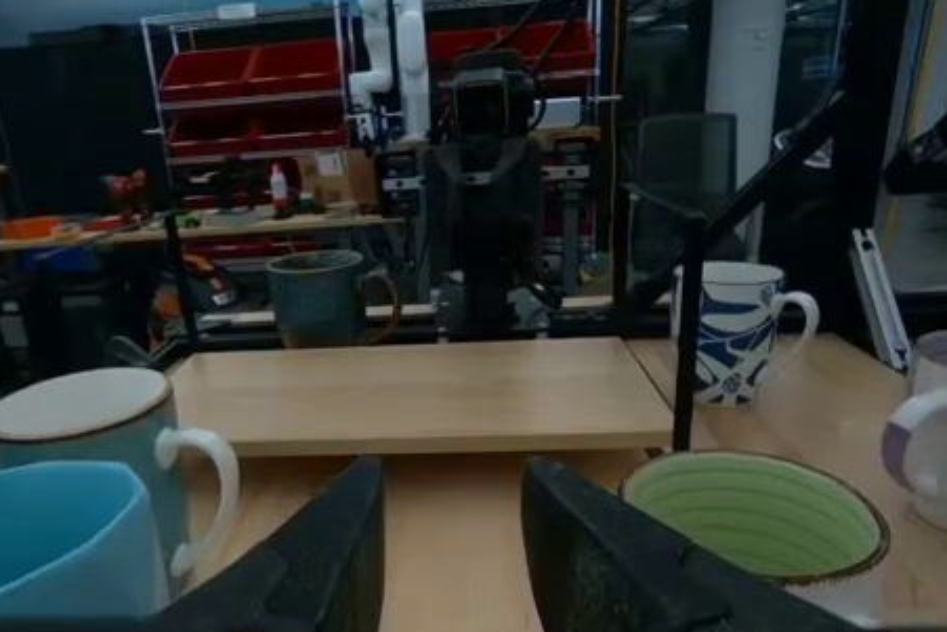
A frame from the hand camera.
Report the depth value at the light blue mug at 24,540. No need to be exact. Approx. 180 mm.
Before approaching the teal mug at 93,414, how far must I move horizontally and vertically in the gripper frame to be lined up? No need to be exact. Left 165 mm, then down 77 mm.
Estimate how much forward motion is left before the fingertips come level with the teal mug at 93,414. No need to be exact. Approx. 212 mm.
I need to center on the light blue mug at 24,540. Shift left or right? Left.
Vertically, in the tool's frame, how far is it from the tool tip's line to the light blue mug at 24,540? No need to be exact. Down 47 mm.
